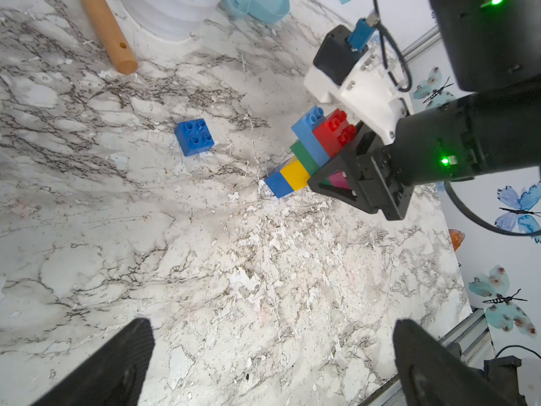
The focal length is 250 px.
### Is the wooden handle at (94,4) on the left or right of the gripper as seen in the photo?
left

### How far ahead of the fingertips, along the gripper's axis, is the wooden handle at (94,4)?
24 cm

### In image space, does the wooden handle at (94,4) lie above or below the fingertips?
above

